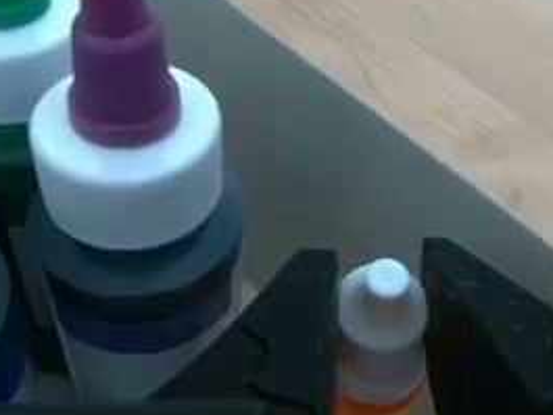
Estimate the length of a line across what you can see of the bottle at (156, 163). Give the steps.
Real span ≈ 2.5 cm
Opposite edges: (41, 189), (221, 150)
Span in the image = √((221 - 41)² + (189 - 150)²) = 184 px
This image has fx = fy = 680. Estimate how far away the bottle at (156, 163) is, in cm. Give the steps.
Distance from the camera = focal length × real span / span in the image = 680 × 2.5 / 184 = 9.2 cm
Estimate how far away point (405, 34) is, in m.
0.30
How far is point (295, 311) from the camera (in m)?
0.08
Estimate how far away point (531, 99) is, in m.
0.28
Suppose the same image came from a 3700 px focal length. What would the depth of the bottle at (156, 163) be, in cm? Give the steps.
Distance from the camera = focal length × real span / span in the image = 3700 × 2.5 / 184 = 50.3 cm
